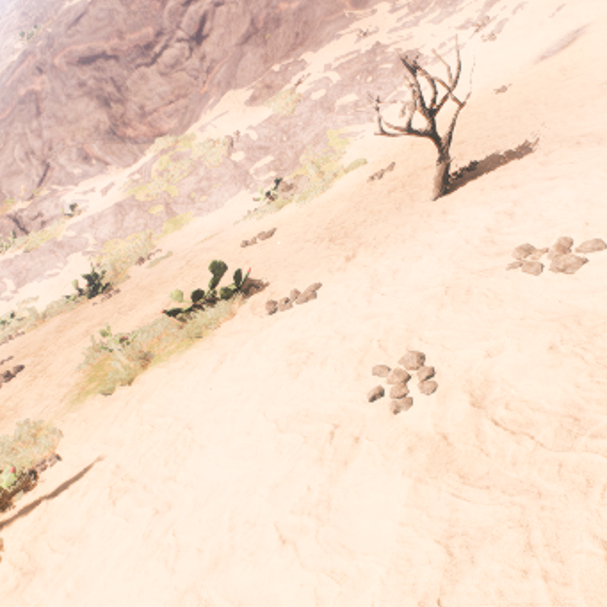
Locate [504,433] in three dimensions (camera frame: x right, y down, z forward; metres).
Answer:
(1.11, 0.72, 3.08)

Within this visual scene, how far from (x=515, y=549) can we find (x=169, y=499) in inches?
99.7

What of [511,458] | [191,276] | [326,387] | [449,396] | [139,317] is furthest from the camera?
[191,276]

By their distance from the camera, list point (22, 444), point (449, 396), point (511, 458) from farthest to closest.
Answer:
point (22, 444) → point (449, 396) → point (511, 458)

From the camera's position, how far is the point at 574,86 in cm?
1013

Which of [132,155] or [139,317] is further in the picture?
[132,155]

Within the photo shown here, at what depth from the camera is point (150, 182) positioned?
19516 millimetres

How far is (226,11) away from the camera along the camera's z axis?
80.4 feet

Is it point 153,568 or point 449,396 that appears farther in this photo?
point 449,396

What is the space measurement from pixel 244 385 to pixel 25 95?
1008 inches

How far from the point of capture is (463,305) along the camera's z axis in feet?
15.6

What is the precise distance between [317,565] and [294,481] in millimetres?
786

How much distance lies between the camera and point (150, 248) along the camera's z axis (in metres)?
16.6

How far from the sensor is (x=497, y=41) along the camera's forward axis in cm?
1459

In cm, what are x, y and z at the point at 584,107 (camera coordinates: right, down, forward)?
(437, -301, 892)

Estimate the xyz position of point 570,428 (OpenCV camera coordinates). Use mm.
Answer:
(1410, 663, 2936)

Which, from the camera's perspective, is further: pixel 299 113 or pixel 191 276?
pixel 299 113

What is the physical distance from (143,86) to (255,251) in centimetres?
1764

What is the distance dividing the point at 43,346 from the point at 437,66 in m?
12.3

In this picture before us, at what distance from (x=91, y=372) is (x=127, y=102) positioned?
19.9 metres

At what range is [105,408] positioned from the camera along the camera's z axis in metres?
6.50

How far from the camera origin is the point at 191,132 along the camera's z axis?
68.5ft

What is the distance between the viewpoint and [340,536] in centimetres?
297
